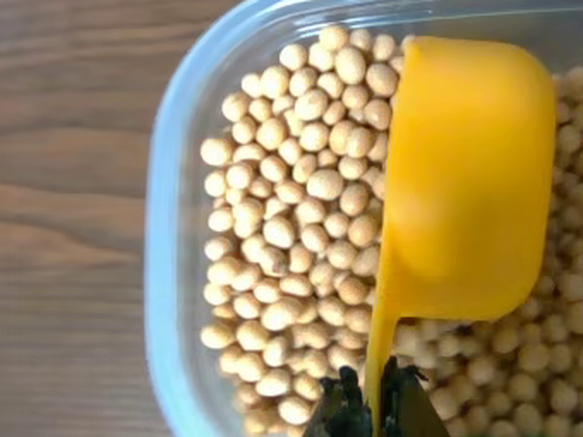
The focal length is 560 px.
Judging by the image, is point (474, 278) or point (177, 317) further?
point (177, 317)

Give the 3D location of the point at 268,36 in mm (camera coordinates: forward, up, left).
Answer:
(125, 40, 5)

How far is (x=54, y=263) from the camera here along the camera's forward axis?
0.741 feet

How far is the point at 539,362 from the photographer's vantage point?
126 mm

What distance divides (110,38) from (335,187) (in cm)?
13.6

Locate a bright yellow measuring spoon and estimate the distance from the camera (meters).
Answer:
(465, 201), 0.098 meters

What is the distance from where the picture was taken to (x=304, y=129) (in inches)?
5.33

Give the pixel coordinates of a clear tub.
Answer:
(198, 177)

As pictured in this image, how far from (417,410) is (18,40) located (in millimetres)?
230

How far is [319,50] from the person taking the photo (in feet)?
0.432

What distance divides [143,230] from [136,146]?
32mm

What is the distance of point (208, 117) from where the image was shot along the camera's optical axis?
5.11 inches

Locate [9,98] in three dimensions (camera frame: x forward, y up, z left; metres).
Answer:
(0.238, 0.048, 0.113)

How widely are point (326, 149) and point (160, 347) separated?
5.9 centimetres

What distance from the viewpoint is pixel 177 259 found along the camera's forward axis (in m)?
0.127

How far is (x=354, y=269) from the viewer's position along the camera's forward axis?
0.132m

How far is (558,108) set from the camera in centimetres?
13.1

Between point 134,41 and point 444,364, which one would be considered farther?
point 134,41

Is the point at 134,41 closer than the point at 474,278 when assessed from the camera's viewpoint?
No
